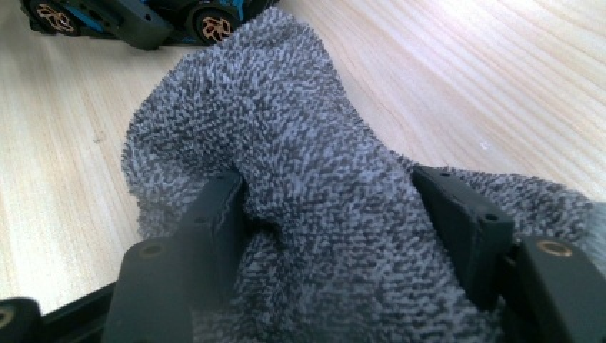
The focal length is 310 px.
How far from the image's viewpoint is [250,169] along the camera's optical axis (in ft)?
0.278

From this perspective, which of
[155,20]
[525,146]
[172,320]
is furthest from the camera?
[155,20]

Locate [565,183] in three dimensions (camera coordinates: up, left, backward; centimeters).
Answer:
(-0.5, -9.8, -11.5)

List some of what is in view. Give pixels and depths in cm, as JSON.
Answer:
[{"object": "bunched grey terry cloth", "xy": [286, 107], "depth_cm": 8.5}]

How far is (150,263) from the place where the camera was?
0.061 m

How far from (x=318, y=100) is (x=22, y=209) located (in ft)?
0.413

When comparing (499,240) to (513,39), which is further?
(513,39)

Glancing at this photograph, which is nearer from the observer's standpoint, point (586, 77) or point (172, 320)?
point (172, 320)

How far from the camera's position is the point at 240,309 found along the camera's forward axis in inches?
3.07

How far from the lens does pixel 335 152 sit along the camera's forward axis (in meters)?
0.078

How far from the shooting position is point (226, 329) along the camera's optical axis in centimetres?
7.7

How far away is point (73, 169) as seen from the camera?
0.425ft

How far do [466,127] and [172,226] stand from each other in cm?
11.8

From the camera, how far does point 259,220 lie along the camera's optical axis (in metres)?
0.084

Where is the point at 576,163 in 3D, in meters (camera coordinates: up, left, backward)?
(0.003, -0.105, -0.119)

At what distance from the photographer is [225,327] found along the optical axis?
77 millimetres

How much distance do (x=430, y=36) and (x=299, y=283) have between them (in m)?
0.138

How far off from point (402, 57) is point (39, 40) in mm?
193
